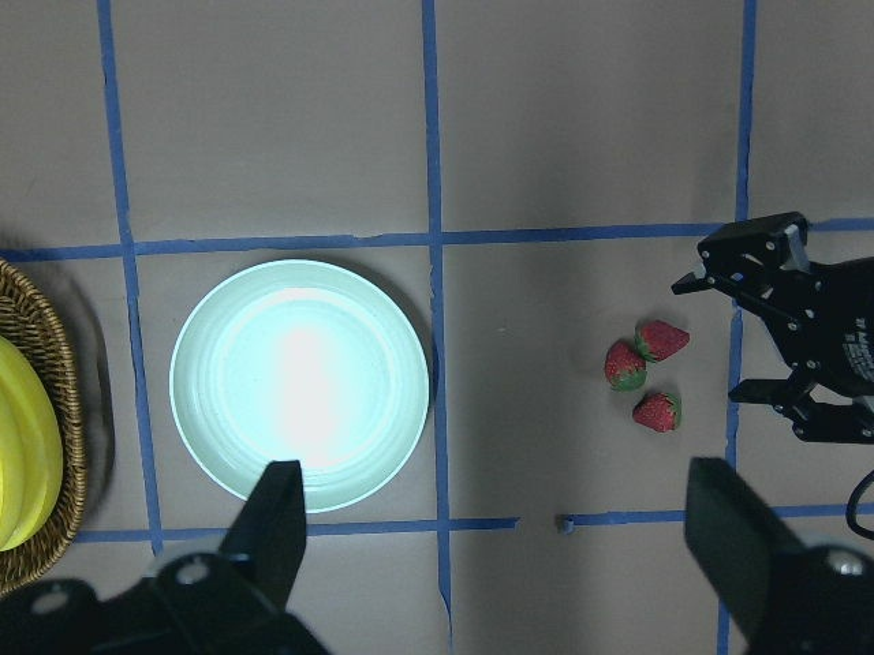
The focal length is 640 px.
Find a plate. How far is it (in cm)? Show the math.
Pixel: (298, 362)
Opposite edges: (172, 356), (426, 411)
Apparent size = √((426 - 172)² + (411 - 356)²) = 260 px
Real size ≈ 19.6 cm
Depth = focal length · real size / apparent size = 640 · 19.6 / 260 = 48.2 cm
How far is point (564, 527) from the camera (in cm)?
52.9
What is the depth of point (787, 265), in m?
0.341
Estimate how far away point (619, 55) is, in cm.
47.4
